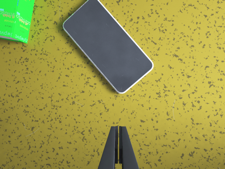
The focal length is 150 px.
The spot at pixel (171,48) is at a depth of 237 millimetres.
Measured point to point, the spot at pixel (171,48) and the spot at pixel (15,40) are 258 millimetres apart.
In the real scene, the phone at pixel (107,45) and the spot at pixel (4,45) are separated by 179 millimetres, point to point.
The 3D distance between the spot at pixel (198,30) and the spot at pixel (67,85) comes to 226 millimetres.
